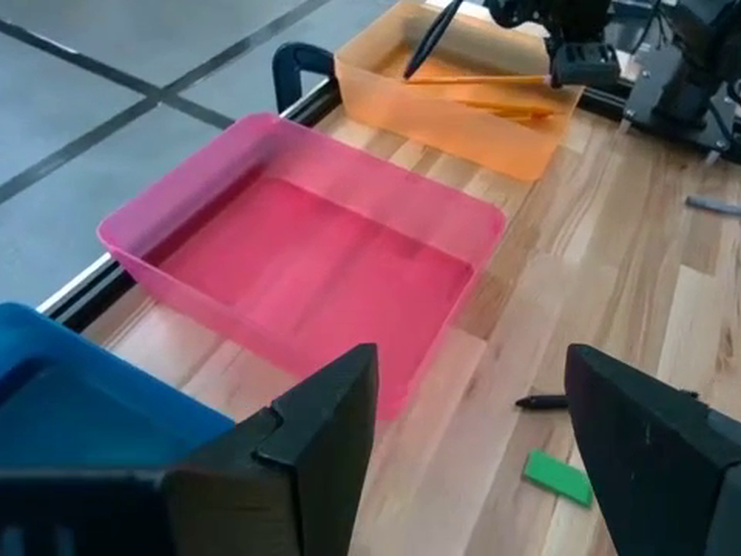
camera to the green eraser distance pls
341 millimeters
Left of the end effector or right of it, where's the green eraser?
right
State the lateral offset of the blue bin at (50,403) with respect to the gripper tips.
left: 273 millimeters
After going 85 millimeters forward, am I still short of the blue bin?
yes
